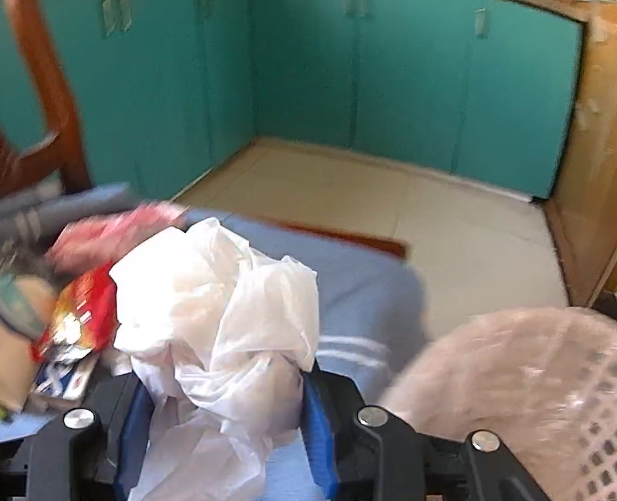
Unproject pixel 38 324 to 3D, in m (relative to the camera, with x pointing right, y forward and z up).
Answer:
(-0.195, 0.229, -0.056)

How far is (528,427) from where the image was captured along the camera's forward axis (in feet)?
0.822

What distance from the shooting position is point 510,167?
1335mm

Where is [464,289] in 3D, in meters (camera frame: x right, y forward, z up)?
(0.432, 0.995, -0.105)

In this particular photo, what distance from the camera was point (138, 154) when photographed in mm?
963

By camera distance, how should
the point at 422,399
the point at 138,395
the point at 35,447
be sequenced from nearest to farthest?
the point at 35,447
the point at 138,395
the point at 422,399

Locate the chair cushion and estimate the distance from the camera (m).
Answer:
(365, 297), 0.296 m

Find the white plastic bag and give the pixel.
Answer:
(218, 317)

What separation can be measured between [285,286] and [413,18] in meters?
1.384

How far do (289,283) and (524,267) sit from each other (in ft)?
3.937

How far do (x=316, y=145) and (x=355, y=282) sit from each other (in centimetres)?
134.2

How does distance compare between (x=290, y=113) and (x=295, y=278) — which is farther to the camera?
(x=290, y=113)

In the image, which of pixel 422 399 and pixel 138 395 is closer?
pixel 138 395

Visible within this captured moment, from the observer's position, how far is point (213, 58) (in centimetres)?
116.7

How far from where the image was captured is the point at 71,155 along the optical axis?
395mm

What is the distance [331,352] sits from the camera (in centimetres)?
25.6

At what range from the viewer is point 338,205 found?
128.0 cm

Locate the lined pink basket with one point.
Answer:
(611, 442)

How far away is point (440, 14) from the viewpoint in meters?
1.105

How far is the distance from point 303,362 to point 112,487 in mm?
57
